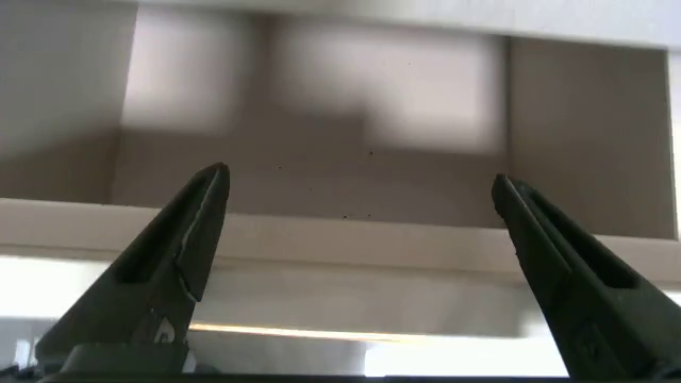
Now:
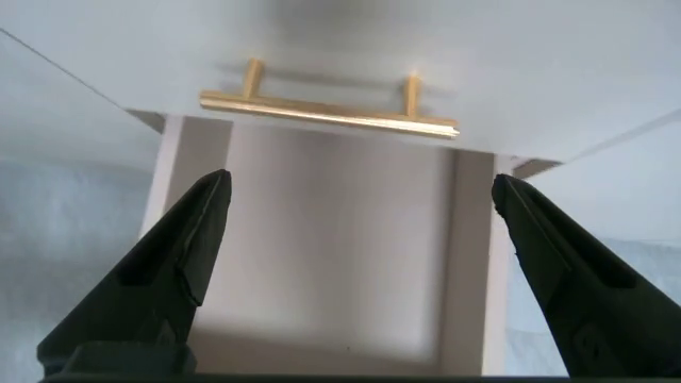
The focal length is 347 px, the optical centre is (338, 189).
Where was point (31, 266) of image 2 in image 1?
out of view
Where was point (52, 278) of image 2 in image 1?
out of view
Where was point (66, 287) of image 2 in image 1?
out of view
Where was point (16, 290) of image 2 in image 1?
out of view
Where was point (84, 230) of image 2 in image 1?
out of view
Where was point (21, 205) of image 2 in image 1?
out of view
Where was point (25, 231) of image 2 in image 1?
out of view
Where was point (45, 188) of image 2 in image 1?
out of view
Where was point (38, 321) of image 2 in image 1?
out of view
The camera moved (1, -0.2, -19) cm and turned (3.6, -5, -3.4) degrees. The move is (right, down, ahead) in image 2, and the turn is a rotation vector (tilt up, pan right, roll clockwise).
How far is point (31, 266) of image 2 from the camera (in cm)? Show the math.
Same point in image 1: out of view, so can't triangulate
Estimated depth ≈ 80.3 cm
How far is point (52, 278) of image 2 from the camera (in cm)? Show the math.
Same point in image 1: out of view, so can't triangulate
Estimated depth ≈ 79.6 cm
